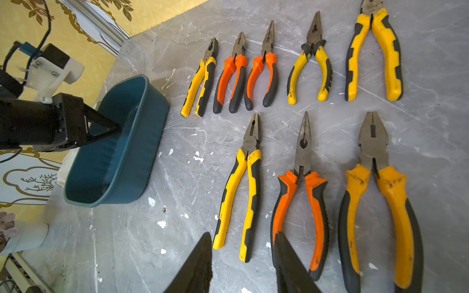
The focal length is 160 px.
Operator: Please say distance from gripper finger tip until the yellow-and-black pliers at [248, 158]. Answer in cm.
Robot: 13.4 centimeters
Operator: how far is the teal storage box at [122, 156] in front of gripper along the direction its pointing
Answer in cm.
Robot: 16.7 centimeters
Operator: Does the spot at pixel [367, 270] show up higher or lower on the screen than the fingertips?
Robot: lower
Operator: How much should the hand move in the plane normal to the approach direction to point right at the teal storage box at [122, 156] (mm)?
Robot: 190 millimeters left, 42 millimeters down
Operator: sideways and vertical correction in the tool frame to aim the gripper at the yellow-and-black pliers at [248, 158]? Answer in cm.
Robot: 1.0 centimeters right, 2.4 centimeters down
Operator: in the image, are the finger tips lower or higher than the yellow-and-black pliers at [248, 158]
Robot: lower
